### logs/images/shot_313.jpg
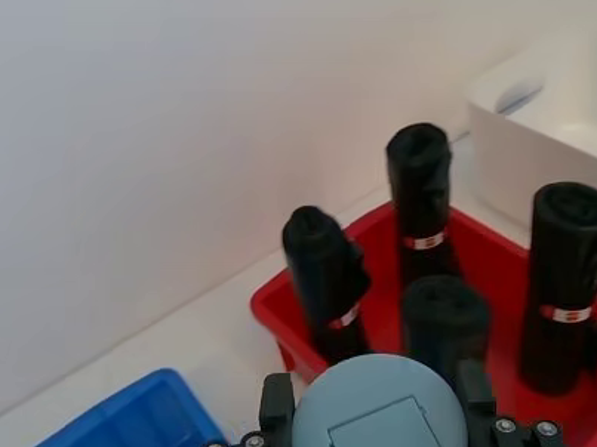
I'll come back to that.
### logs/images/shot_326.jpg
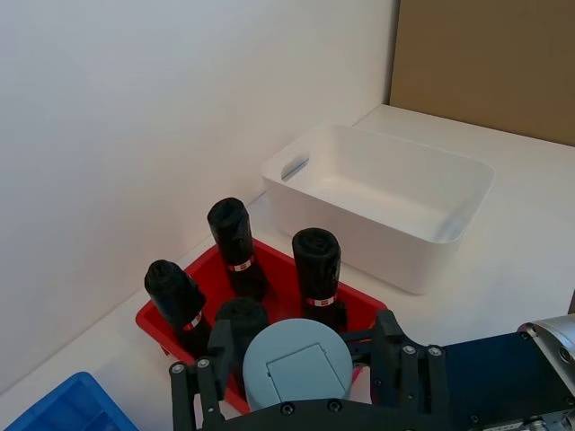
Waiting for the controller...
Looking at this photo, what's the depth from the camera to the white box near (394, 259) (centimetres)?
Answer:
45.2
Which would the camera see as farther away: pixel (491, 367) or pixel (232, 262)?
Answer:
pixel (232, 262)
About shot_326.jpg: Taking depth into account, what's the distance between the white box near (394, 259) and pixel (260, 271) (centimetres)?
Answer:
17.3
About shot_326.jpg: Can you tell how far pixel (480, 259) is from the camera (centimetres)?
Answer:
52.3
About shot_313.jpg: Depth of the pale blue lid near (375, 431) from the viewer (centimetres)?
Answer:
16.8
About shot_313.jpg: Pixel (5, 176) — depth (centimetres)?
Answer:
39.3
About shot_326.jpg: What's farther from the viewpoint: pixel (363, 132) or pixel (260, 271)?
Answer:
pixel (363, 132)
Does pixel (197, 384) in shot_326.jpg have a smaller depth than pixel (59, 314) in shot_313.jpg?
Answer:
yes
